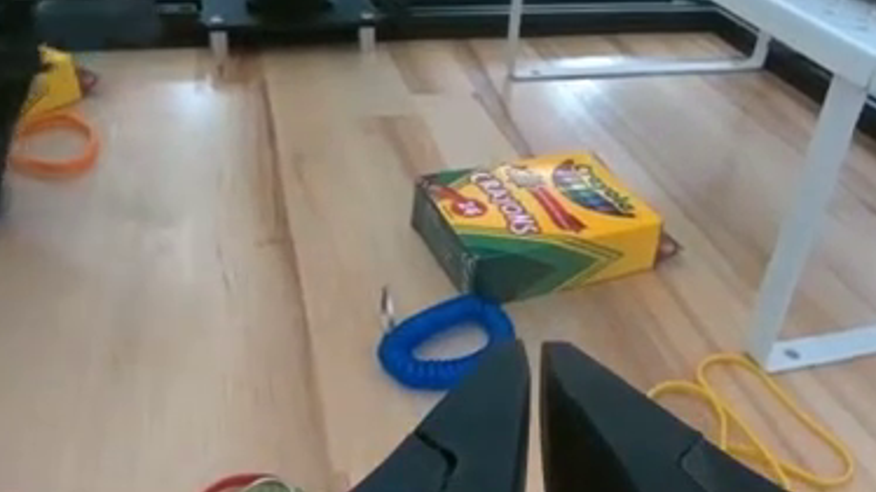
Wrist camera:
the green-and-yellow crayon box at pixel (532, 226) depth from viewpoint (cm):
33.8
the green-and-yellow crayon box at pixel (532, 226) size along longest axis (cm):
10.6
